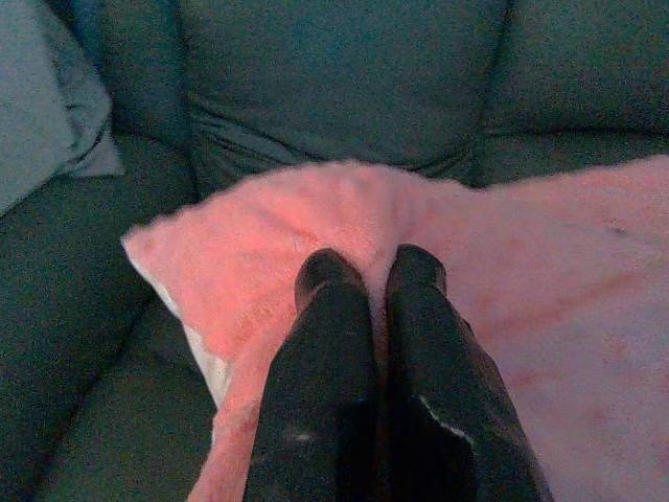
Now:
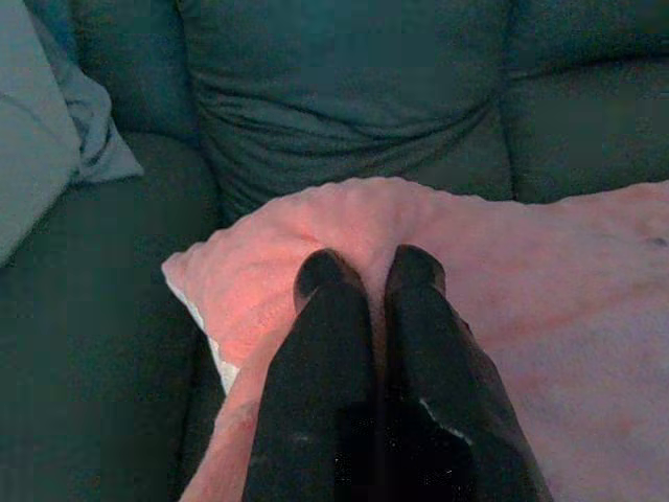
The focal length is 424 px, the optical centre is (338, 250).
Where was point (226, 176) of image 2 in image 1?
[203, 186]
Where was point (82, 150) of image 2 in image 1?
[72, 148]
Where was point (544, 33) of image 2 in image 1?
[519, 98]
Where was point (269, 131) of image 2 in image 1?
[243, 152]
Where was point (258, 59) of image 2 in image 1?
[241, 89]
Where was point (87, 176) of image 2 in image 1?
[71, 171]
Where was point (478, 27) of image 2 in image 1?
[449, 85]
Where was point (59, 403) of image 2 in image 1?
out of view
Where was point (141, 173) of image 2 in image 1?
[122, 174]
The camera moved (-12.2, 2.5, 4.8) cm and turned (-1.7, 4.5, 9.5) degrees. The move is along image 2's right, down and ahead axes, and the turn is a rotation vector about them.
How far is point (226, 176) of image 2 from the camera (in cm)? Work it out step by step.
Same point in image 1: (203, 186)
Lens distortion: small
Without the rotation = (203, 186) rotated by (1.7, -4.5, -9.5) degrees = (155, 198)
Disparity in x = 155 - 226 = -71 px
Pixels from centre = 155 - 338 = -183 px
Depth = (focal length * move right - pixels from centre * move ahead) / disparity = (424 * (-12.2) - (-183) * 4.8) / (-71) = (-5172.8 - (-878.4)) / (-71) = -4294.4 / (-71) = 60.5 cm
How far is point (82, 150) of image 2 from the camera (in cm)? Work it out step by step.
Same point in image 1: (72, 148)
Lens distortion: small
Without the rotation = (72, 148) rotated by (1.7, -4.5, -9.5) degrees = (6, 180)
Disparity in x = 6 - 82 = -76 px
Pixels from centre = 6 - 338 = -332 px
Depth = (focal length * move right - pixels from centre * move ahead) / disparity = (424 * (-12.2) - (-332) * 4.8) / (-76) = (-5172.8 - (-1593.6)) / (-76) = -3579.2 / (-76) = 47.1 cm
